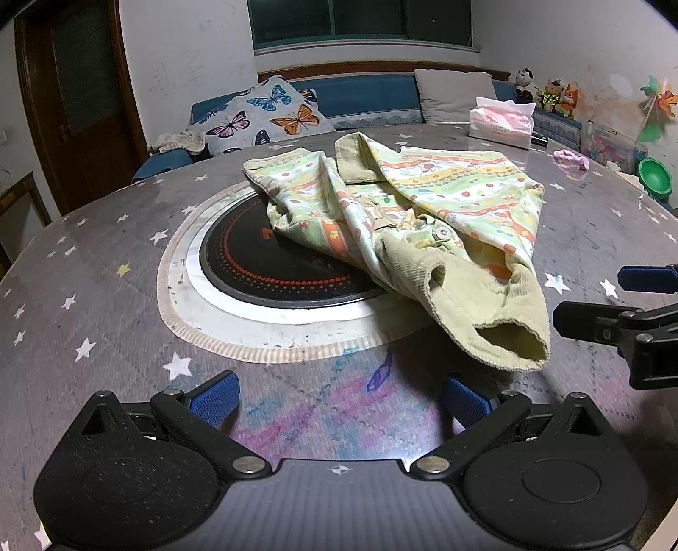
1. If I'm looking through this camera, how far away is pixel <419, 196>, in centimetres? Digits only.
28.7
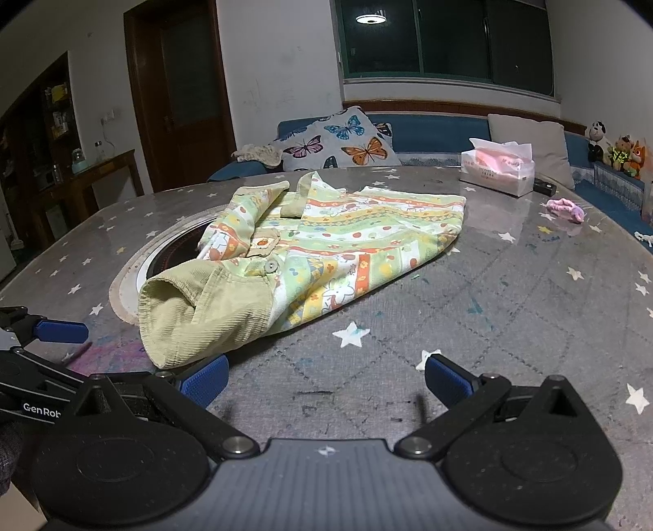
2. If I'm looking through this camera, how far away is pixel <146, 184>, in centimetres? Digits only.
217.3
